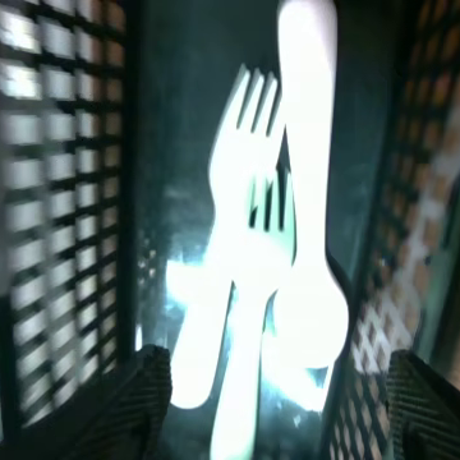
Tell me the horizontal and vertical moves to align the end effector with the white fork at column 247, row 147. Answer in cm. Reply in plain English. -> The offset is 1.2 cm to the left and 3.0 cm up.
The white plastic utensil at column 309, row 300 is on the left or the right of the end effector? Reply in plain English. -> Right!
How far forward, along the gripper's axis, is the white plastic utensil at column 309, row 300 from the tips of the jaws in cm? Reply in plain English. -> Roughly 8.5 cm.
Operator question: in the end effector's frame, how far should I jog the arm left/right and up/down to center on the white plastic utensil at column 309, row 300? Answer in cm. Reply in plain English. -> To center the white plastic utensil at column 309, row 300 on the tool axis, the gripper moves 1.5 cm to the right and 3.6 cm down.
